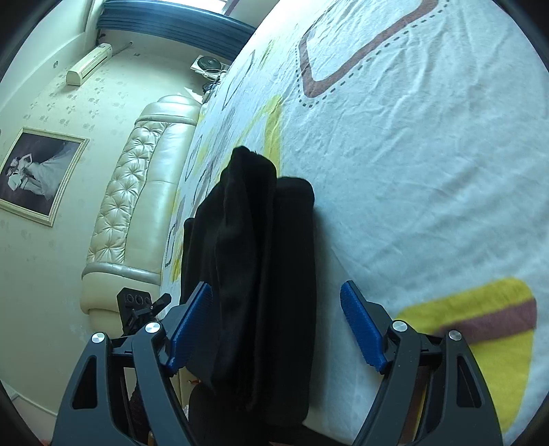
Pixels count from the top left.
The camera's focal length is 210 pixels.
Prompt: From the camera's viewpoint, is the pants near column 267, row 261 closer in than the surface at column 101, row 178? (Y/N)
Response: Y

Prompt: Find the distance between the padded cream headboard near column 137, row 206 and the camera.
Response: Its depth is about 110.3 cm.

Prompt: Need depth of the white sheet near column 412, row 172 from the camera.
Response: Looks like 8.9 cm.

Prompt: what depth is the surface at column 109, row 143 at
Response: I'd say 129.6 cm.

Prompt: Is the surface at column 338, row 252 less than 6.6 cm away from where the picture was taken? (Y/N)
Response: N

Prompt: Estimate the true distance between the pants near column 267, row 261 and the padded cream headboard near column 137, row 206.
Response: Just about 132.6 cm.

